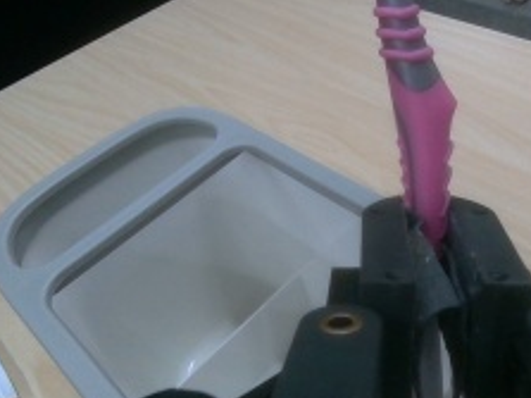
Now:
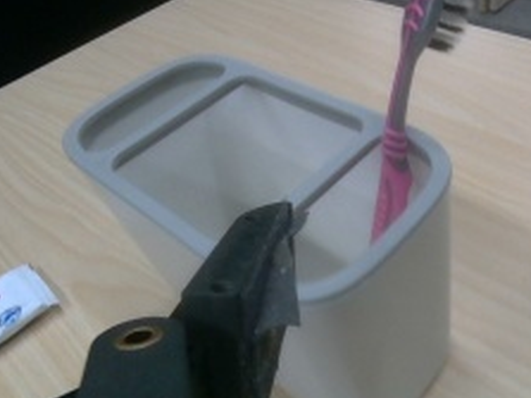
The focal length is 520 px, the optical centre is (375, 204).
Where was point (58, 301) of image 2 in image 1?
[17, 394]
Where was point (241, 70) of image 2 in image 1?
[239, 136]
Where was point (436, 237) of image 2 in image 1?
out of view
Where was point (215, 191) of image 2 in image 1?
[207, 281]
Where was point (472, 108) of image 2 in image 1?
[524, 145]
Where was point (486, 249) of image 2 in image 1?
out of view
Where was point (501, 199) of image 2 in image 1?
out of view
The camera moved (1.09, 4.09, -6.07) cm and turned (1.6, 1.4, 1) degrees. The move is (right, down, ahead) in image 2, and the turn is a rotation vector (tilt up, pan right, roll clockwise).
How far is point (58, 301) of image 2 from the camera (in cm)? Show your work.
Match in image 1: (17, 394)
Lens distortion: small
Corrected for the turn = (17, 394) rotated by (-1.6, -1.4, -1) degrees = (-3, 421)
Disparity in y = 421 - 301 = 120 px
Pixels from centre = 421 - 204 = 217 px
Depth = (focal length × move down - pixels from centre × move ahead) / disparity = (520 × 4.09 - 217 × (-6.07)) / 120 = (2126.8 - (-1317.19)) / 120 = 3443.99 / 120 = 28.7 cm
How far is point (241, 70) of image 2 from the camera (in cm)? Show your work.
Match in image 1: (239, 136)
Lens distortion: small
Corrected for the turn = (239, 136) rotated by (-1.6, -1.4, -1) degrees = (225, 153)
Disparity in y = 153 - 70 = 83 px
Pixels from centre = 153 - 204 = -51 px
Depth = (focal length × move down - pixels from centre × move ahead) / disparity = (520 × 4.09 - (-51) × (-6.07)) / 83 = (2126.8 - 309.57) / 83 = 1817.23 / 83 = 21.9 cm
